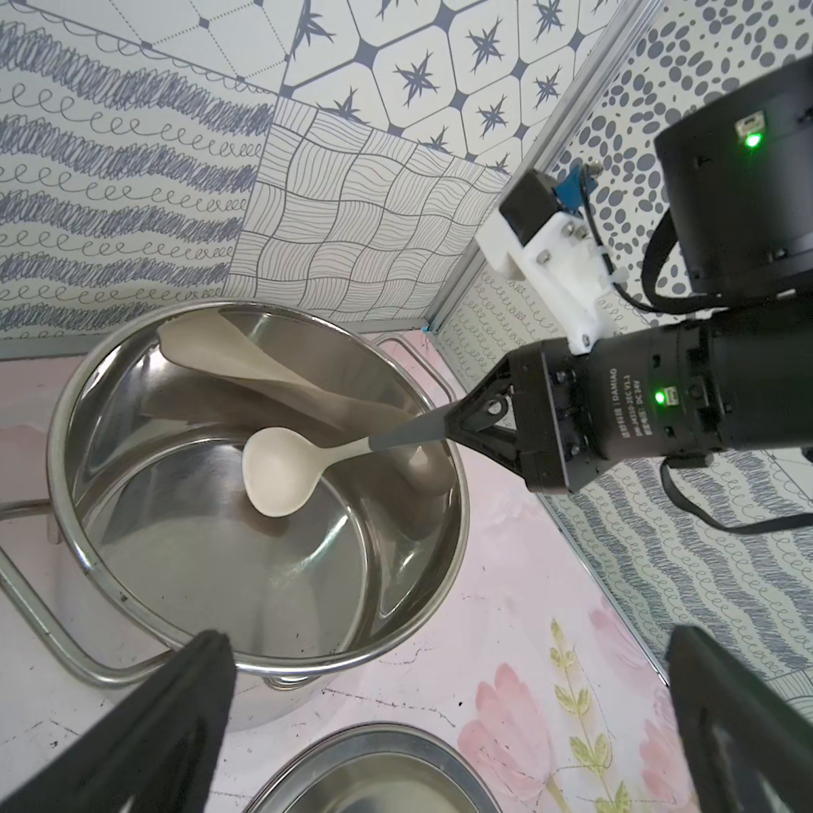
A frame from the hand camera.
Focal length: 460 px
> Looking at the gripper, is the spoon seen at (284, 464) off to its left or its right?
left
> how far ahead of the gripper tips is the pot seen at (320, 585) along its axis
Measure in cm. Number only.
24.3
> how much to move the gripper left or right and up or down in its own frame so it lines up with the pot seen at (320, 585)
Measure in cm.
12.1 left and 25.3 down
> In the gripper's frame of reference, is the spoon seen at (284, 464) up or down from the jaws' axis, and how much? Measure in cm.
16.1 down
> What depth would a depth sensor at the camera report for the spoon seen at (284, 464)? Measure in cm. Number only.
43.1
